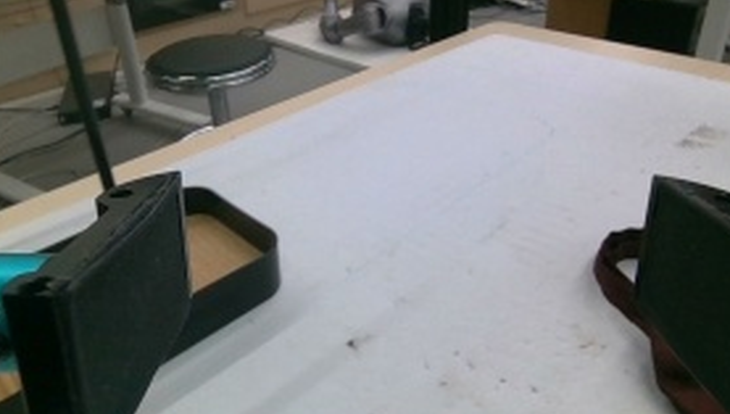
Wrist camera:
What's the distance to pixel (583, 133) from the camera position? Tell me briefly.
The distance between the lens and pixel (583, 133) is 18.8 inches.

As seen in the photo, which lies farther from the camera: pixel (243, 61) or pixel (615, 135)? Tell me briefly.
Seen from the camera, of pixel (243, 61) and pixel (615, 135) the further one is pixel (243, 61).

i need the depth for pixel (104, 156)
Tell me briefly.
Along the camera's viewing axis, pixel (104, 156) is 12.6 inches out.

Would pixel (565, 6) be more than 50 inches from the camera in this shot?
yes

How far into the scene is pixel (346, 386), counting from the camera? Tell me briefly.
The z-distance from the camera to pixel (346, 386) is 10.7 inches.

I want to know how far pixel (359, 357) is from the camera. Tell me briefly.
The depth of pixel (359, 357) is 11.2 inches.

